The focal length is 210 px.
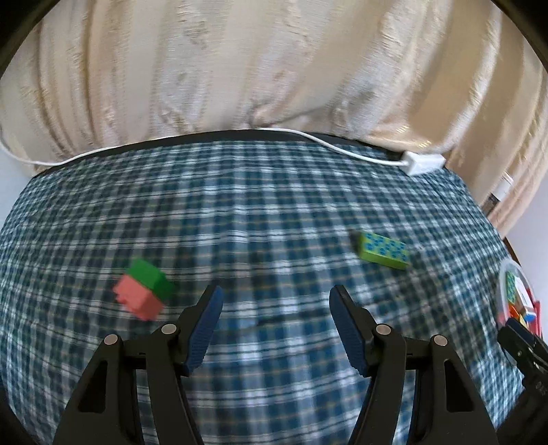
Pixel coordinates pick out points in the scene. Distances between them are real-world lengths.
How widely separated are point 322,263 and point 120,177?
1.068 feet

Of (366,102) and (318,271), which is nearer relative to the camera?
(318,271)

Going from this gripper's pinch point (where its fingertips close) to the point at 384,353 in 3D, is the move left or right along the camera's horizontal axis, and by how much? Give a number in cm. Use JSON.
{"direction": "right", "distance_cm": 3.9}

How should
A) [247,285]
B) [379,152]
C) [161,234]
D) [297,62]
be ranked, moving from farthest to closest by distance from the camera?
[379,152]
[297,62]
[161,234]
[247,285]

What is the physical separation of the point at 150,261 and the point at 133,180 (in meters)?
0.160

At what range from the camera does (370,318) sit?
80mm

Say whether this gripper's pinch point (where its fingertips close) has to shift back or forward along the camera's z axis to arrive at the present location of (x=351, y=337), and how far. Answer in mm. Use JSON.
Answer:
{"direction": "back", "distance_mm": 52}

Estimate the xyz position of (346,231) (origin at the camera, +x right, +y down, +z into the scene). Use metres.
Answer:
(0.085, -0.001, 0.240)

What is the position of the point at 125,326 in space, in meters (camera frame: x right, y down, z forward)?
(-0.132, 0.084, 0.139)

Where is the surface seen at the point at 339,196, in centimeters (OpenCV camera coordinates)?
(9.1, -5.0, 28.1)

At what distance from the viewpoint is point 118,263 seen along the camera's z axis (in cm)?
17.7

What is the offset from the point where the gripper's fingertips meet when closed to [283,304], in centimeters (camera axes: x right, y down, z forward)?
(0.8, 2.8, 4.5)

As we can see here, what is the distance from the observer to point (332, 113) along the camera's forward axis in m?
0.335

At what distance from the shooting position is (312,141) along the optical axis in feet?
1.236

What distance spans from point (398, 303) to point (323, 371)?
106 mm

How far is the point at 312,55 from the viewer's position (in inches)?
10.28

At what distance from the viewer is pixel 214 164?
11.72 inches

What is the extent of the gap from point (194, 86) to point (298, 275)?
348mm

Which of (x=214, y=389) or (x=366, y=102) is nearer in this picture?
(x=214, y=389)

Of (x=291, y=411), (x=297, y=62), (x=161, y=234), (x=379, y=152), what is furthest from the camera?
(x=379, y=152)

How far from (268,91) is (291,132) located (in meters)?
0.101

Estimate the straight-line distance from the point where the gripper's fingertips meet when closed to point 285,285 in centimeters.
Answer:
6.0

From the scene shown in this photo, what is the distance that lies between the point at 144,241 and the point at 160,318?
92mm

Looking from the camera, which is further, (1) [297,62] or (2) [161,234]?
(1) [297,62]

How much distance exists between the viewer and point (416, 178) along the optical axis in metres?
0.358

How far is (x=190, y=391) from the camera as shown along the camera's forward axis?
11.7 cm

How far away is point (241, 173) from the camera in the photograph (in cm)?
28.6
